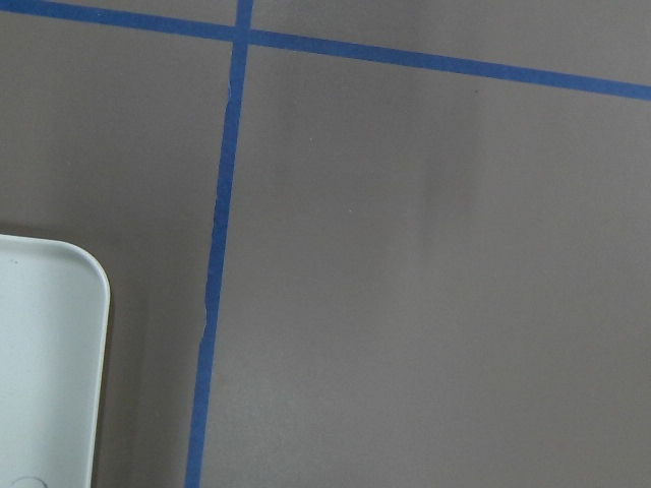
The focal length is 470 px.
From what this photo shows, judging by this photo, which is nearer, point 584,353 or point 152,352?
point 152,352

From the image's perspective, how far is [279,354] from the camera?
1.057 feet

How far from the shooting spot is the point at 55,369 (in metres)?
0.308

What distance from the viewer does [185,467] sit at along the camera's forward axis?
1.050 feet

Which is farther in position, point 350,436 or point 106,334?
point 350,436

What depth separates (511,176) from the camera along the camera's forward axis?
12.98 inches

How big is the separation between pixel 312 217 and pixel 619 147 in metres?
0.225

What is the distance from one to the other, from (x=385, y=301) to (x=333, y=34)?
0.609 feet

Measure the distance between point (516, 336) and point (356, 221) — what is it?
141 millimetres

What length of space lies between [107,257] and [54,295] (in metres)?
0.041

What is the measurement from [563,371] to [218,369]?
9.64 inches

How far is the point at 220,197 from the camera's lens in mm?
315

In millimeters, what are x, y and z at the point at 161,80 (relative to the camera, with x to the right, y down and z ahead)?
(-109, -107, 310)

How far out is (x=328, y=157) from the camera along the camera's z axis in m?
0.320

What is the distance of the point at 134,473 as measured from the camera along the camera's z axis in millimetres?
317

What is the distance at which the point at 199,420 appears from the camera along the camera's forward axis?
0.320 metres

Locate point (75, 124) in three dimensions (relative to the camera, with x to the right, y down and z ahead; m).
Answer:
(-0.164, -0.077, 0.307)

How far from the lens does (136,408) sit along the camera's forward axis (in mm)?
316

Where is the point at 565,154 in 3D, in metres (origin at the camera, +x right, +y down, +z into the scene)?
(0.169, -0.063, 0.332)
